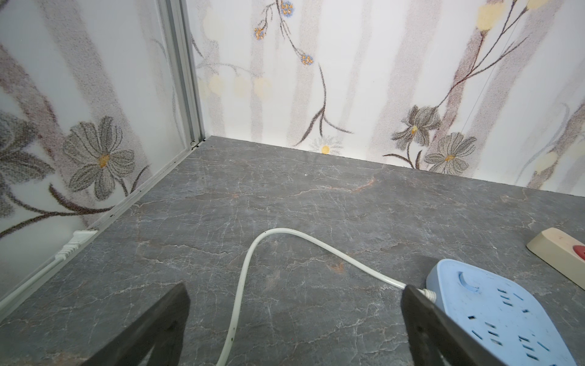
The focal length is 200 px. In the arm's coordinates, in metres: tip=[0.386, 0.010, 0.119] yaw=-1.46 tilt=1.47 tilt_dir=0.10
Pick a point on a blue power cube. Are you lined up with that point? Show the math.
Blue power cube: pixel (494, 316)
Where the gripper would land if lowered straight down: below the image
Gap right in the image ≈ 0.182 m
Gap up in the image ≈ 0.037 m
Image right, in the arm's axes = (cos(yaw), sin(yaw)) = (cos(-1.46), sin(-1.46)) = (0.111, -0.994)
Image up, in the arm's axes = (-sin(yaw), cos(yaw)) = (0.994, 0.111)
Move = gap right × image right + gap up × image up = 0.182 × (0.111, -0.994) + 0.037 × (0.994, 0.111) = (0.057, -0.177) m
Goal = tip + move = (0.386, 0.010) + (0.057, -0.177) = (0.443, -0.167) m
Distance to move = √(0.057² + (-0.177)²) = 0.186 m
Lined up (within 0.02 m)? 0.186 ≥ 0.02, so no
